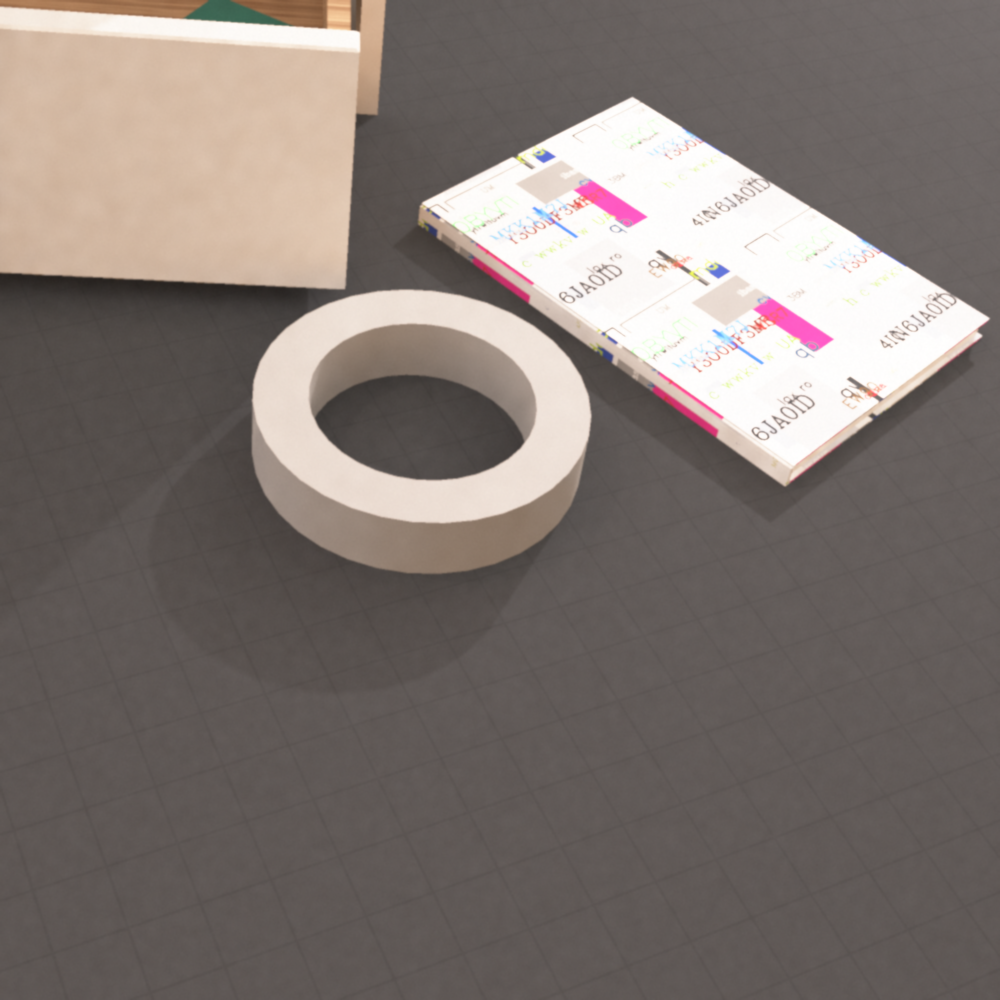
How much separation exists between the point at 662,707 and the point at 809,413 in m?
0.141

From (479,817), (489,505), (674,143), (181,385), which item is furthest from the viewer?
(674,143)

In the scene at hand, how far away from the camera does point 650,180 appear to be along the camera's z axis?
68.2cm

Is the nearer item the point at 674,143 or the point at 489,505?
the point at 489,505

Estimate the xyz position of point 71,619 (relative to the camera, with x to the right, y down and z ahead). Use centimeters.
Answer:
(-13.0, 3.6, 50.6)

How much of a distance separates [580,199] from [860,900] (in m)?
0.313

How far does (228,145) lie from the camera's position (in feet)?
1.845

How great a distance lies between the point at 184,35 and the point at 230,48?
0.015 m

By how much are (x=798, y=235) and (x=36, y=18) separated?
30.3cm

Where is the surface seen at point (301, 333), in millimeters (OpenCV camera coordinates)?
(-68, -57, 571)

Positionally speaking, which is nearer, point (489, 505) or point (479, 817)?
point (479, 817)

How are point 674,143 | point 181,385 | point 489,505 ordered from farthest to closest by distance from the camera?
1. point 674,143
2. point 181,385
3. point 489,505

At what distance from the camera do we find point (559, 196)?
26.27 inches

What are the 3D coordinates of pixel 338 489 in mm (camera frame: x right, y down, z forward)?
(-50, -3, 523)

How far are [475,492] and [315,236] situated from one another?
0.409 feet

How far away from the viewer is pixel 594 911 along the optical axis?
1.502ft

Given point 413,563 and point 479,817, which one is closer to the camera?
point 479,817

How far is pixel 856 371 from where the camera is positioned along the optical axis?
24.15 inches

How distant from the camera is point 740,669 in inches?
20.57

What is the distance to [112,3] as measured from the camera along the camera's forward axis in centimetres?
72.3

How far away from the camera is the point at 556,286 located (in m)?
0.628

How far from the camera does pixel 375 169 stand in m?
0.682

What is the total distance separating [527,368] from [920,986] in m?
0.237
